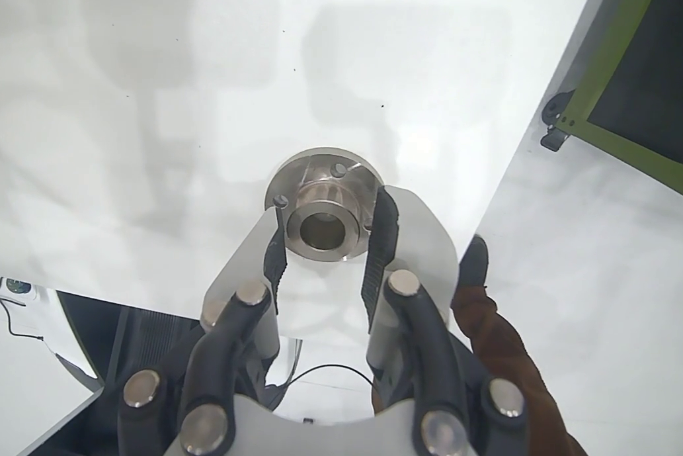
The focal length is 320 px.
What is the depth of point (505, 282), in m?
0.934
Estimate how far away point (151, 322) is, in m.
0.619
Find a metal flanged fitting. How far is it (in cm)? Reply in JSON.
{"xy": [322, 196], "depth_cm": 13.3}
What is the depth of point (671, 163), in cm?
36.5
